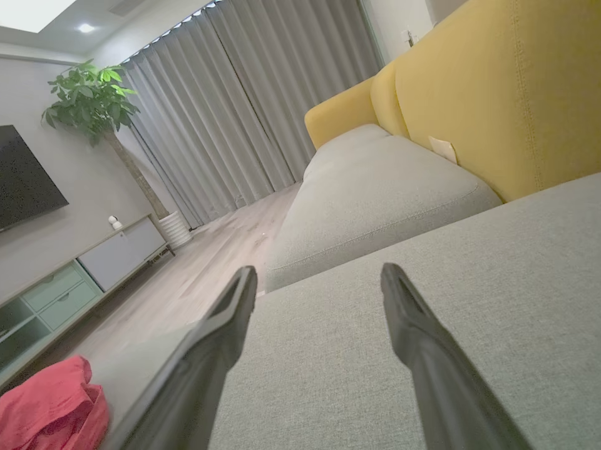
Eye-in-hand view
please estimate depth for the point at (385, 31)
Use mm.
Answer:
2652 millimeters or so.
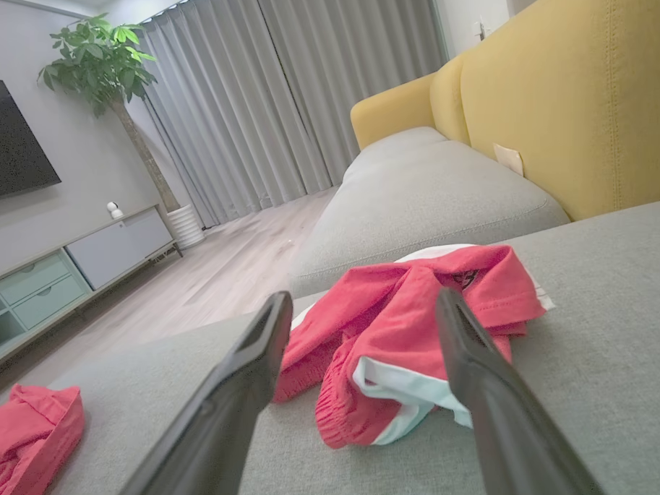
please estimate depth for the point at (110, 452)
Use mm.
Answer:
316 millimeters or so.
